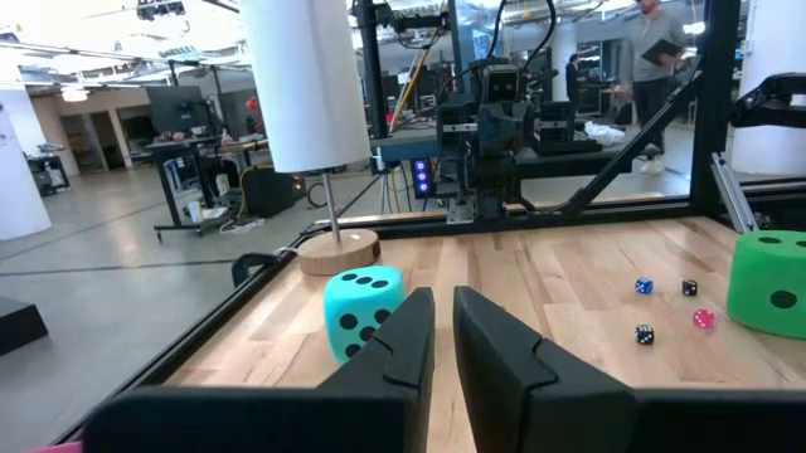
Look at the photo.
- Would a small leftward shift of the gripper, as seen by the wrist camera, take it away from or toward the teal soft cube die at (365, 291)?
= toward
- Would moving the gripper leftward in the image take it from the bright green die at (768, 272) toward the teal soft cube die at (365, 291)?
= yes
